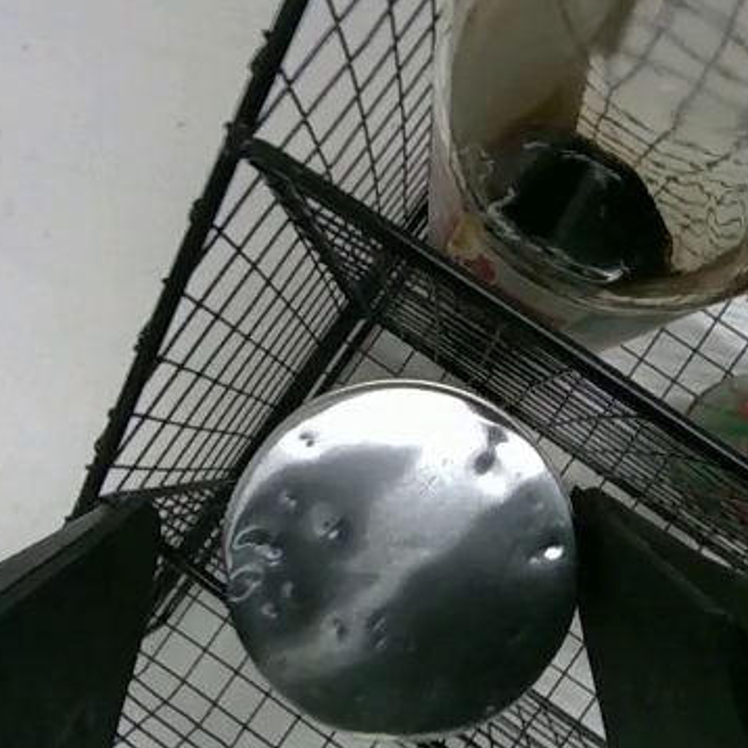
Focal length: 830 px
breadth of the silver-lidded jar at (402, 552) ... 54 millimeters.
